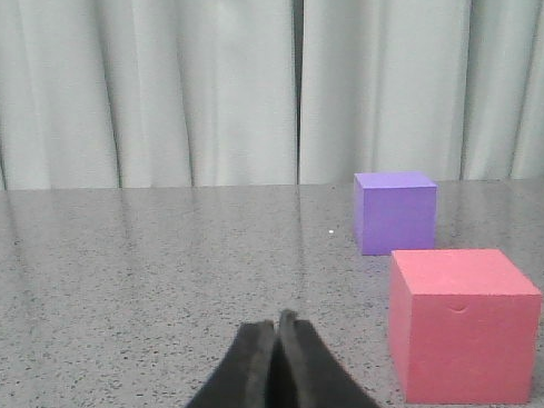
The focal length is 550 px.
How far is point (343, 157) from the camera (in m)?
0.699
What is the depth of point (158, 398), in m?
0.289
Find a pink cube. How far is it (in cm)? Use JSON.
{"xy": [465, 308], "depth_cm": 25.8}
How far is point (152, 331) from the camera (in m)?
0.357
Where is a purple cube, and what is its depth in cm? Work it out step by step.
Pixel: (396, 202)
Endpoints: (355, 214), (435, 211)
Size in the image = √((435 - 355)² + (214 - 211)²) = 80 px
Actual size ≈ 6.6 cm
Distance = focal length × actual size / size in the image = 550 × 6.6 / 80 = 45.4 cm
